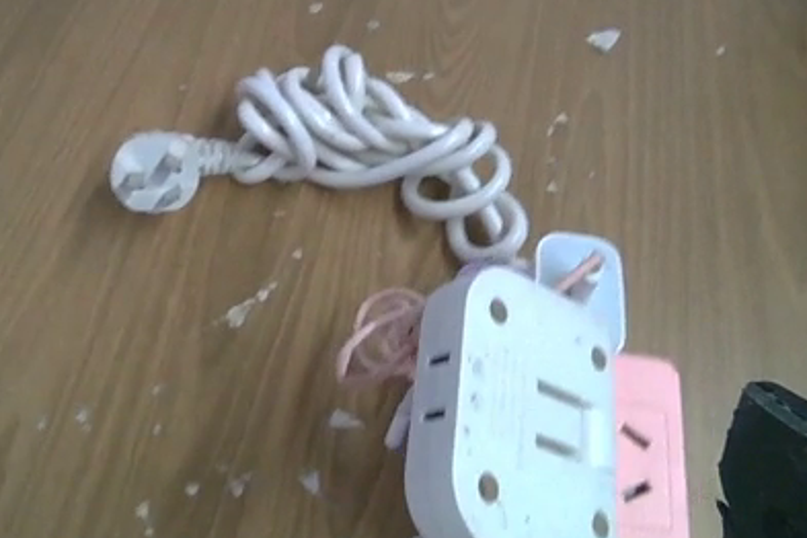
If the gripper moves 520 millimetres in the direction it points, is it still short of the white plug located at (157,163), or not? Write 1 for yes and 0 for no. -> 0
Which way, and how far, should the hand shift sideways to be centered on the white plug located at (157,163) in mm? -> Left: 70 millimetres
